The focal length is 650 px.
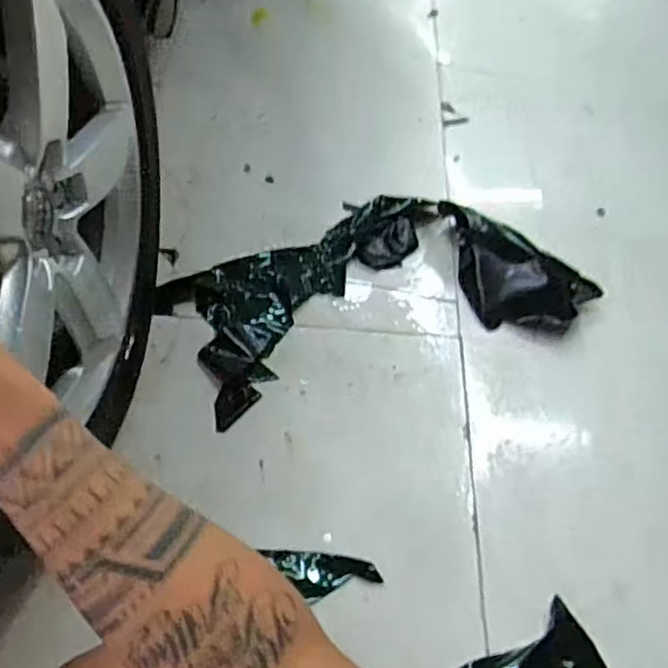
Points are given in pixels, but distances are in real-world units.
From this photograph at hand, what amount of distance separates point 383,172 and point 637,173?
1.703ft

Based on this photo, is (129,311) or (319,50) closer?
(129,311)

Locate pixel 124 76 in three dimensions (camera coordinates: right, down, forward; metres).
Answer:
(-0.268, -0.328, 0.811)

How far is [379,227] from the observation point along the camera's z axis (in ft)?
3.717

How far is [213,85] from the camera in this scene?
1393mm

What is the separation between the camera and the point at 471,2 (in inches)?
63.56

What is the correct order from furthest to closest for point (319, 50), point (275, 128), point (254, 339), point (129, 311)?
1. point (319, 50)
2. point (275, 128)
3. point (254, 339)
4. point (129, 311)

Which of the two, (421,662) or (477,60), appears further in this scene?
(477,60)

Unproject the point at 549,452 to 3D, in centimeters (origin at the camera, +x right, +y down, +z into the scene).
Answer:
(30.8, 17.0, 96.1)

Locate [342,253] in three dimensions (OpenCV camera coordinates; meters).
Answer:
(0.013, -0.137, 1.105)

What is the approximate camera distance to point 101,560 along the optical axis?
306mm

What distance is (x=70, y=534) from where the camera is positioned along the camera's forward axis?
0.306 metres

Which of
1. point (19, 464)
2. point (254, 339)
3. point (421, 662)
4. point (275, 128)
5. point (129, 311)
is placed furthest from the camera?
point (275, 128)

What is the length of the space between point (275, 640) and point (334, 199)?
972mm

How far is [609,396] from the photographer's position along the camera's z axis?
3.492ft

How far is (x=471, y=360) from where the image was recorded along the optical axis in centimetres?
101.6

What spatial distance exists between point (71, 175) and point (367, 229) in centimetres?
54.9

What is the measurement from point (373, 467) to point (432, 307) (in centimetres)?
29.8

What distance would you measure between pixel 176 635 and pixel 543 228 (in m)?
1.157

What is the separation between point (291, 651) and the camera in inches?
12.46

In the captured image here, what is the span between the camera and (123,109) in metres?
0.823

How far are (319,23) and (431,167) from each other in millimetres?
576

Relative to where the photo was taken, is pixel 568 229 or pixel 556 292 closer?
pixel 556 292
